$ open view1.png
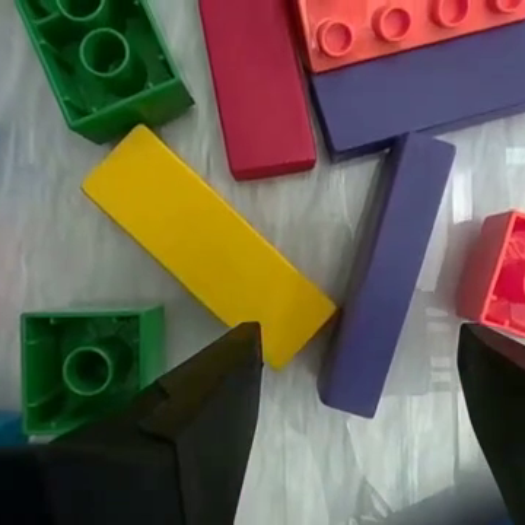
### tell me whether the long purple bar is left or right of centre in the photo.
right

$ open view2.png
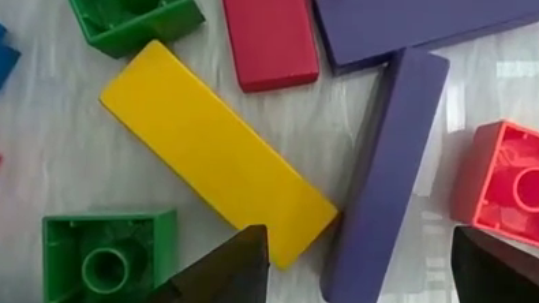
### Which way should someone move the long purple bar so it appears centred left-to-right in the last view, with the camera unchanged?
left

